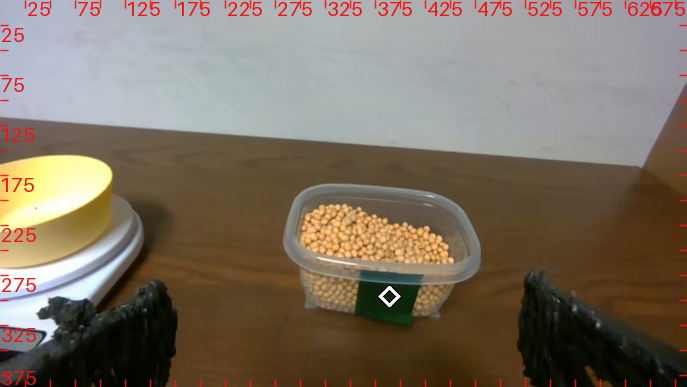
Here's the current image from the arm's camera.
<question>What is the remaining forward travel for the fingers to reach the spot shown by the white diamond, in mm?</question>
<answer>141 mm.</answer>
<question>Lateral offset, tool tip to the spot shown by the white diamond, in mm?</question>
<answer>Right by 37 mm.</answer>
